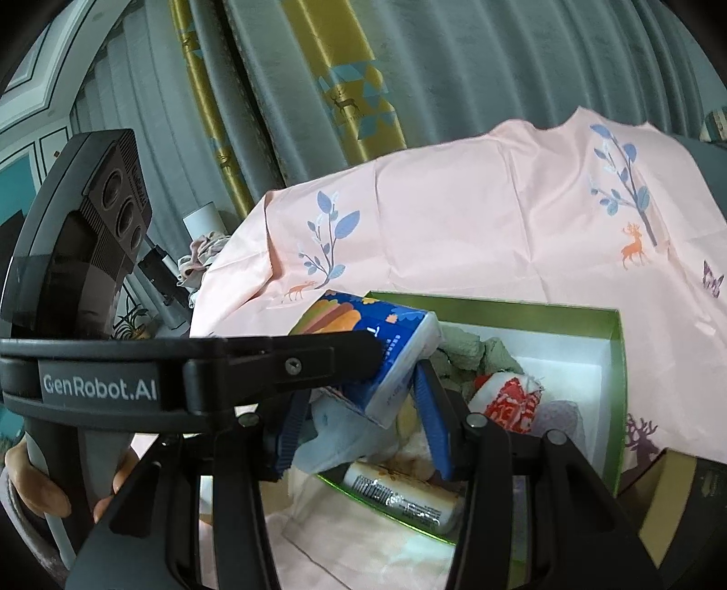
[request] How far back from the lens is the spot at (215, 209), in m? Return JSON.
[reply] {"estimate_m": 1.029}
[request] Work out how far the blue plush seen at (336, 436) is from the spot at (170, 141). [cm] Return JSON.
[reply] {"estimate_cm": 152.2}
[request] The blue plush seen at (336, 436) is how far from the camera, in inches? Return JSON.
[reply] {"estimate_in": 5.8}
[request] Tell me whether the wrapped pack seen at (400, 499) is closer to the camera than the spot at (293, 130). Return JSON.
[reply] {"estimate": true}
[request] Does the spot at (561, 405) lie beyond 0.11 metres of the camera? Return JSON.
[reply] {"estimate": true}
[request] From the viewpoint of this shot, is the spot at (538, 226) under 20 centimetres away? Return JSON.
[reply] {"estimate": false}
